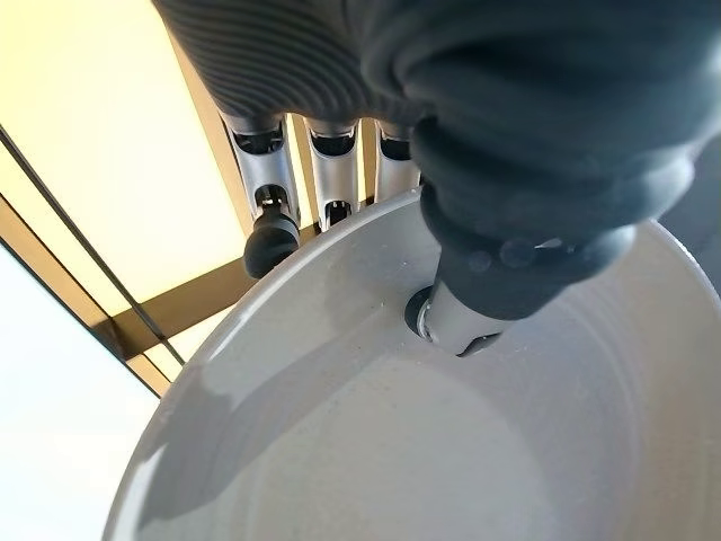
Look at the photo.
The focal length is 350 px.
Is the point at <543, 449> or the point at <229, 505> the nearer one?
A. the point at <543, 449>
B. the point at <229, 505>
B.
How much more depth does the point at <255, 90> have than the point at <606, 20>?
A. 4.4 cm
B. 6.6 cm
A.
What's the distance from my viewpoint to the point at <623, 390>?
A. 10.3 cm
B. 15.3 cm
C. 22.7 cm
B.
